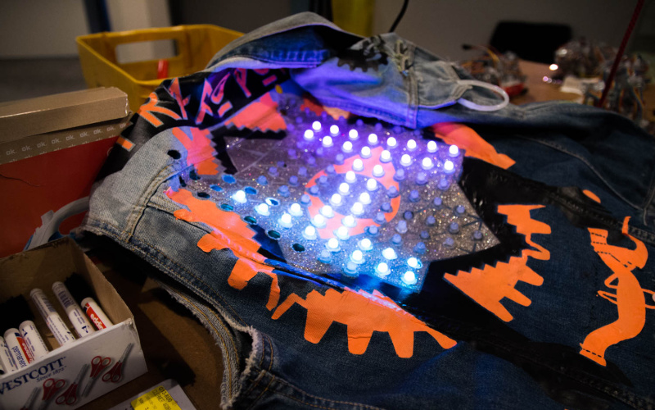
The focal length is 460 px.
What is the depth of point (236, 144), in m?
0.65
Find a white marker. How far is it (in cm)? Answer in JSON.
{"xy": [73, 310], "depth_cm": 48.7}
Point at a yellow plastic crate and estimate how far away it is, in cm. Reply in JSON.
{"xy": [146, 70], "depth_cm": 94.4}
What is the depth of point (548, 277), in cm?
53.8
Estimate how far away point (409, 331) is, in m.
0.46
